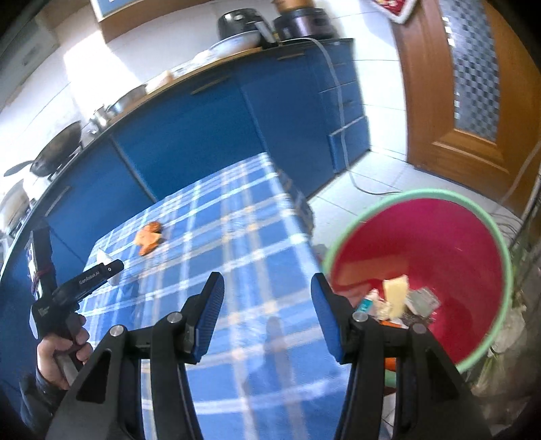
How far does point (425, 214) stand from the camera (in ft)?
0.79

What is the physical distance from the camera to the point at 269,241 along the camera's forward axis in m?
0.24

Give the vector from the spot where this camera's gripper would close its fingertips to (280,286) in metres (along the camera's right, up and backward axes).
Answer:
(0.011, -0.024, -0.066)

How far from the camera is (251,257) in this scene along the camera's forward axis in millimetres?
235

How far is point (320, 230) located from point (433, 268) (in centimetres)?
68.2

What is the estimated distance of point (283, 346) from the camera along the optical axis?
15.2 centimetres

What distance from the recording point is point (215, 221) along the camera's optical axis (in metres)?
0.31

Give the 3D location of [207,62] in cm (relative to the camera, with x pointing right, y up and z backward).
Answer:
(-22.4, 59.0, -56.8)

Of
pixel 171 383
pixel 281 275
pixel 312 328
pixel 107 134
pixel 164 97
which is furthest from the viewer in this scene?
pixel 164 97

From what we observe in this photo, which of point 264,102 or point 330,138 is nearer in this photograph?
point 264,102

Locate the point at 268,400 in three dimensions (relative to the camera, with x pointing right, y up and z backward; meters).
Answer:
(0.000, -0.139, -0.120)

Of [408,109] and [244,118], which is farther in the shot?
[408,109]

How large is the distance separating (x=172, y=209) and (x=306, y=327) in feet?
1.15

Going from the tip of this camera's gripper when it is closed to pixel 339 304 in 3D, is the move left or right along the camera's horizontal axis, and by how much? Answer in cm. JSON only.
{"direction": "right", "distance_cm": 3.2}

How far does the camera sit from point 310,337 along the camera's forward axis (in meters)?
0.15

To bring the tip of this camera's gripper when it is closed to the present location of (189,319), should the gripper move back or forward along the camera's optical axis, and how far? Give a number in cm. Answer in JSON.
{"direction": "back", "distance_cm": 5.3}

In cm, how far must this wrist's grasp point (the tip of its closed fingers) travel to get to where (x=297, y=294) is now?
6.6

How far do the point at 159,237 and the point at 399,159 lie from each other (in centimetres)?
137.2

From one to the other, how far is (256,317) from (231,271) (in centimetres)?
6.7

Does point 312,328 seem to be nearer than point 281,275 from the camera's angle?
Yes

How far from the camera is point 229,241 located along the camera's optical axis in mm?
267

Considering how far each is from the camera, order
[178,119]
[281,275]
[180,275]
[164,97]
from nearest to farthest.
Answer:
[281,275] → [180,275] → [164,97] → [178,119]

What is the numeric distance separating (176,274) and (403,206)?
33.1cm

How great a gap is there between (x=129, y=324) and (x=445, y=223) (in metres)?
0.48

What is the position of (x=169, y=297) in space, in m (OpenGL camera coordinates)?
(-0.127, -0.094, -0.234)

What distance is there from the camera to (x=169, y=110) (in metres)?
0.54

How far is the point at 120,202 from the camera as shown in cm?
56.6
